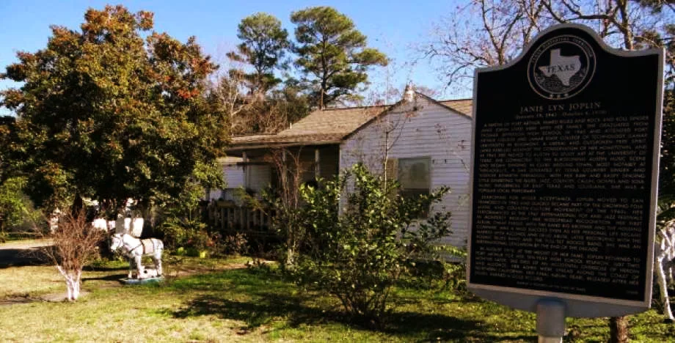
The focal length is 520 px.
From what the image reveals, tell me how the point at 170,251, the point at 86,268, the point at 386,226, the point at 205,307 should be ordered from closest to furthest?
the point at 386,226, the point at 205,307, the point at 86,268, the point at 170,251

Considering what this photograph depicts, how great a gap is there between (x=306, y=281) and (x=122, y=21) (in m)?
10.8

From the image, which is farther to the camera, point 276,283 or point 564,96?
point 276,283

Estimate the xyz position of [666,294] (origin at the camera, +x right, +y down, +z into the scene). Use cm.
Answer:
(460, 172, 726)

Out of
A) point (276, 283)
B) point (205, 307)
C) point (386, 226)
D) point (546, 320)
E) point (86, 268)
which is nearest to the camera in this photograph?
point (546, 320)

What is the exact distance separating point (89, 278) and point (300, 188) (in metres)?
6.96

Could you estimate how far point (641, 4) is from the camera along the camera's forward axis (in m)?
10.5

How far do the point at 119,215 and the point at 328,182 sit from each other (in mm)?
10832

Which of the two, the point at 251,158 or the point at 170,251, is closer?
the point at 170,251

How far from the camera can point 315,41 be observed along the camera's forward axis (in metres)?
38.5

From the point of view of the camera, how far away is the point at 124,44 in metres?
14.0

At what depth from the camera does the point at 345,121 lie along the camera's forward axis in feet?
62.6

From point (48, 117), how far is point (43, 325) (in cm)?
747

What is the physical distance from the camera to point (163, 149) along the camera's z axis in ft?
43.7

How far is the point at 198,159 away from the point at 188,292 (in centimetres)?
500

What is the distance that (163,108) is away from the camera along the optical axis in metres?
14.0

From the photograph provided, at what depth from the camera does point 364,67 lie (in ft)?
123

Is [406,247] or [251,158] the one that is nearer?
[406,247]

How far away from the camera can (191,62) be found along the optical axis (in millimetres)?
14688

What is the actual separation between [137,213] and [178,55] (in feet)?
17.5

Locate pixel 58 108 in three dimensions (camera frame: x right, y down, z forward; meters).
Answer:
(-7.00, -1.57, 13.02)

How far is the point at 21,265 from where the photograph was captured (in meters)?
14.2

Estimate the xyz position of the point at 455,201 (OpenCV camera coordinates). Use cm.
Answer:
(315, 81, 1388)
